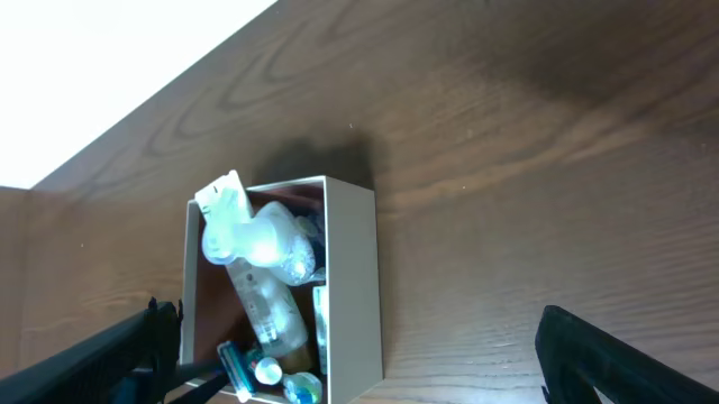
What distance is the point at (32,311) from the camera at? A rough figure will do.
79 centimetres

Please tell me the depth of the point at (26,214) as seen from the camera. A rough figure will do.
88 centimetres

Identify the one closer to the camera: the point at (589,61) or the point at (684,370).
the point at (684,370)

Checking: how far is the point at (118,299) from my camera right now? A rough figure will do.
61 centimetres

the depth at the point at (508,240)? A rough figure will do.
31 centimetres

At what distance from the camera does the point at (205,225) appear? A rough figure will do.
41 centimetres

